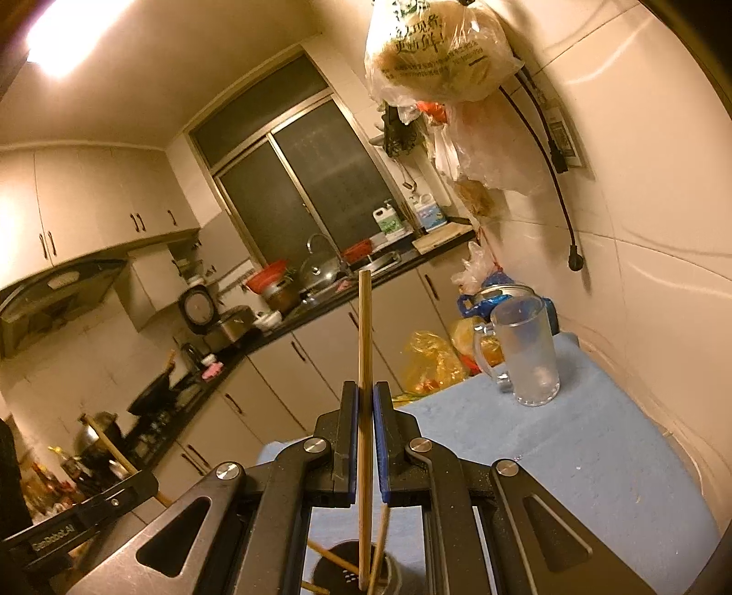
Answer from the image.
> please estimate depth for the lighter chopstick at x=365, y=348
around 11.7cm
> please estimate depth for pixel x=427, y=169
around 136.2cm
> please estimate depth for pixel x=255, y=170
around 178.6cm
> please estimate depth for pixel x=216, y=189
around 179.2cm
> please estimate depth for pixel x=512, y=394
around 39.5cm
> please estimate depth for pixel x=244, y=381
around 146.3cm
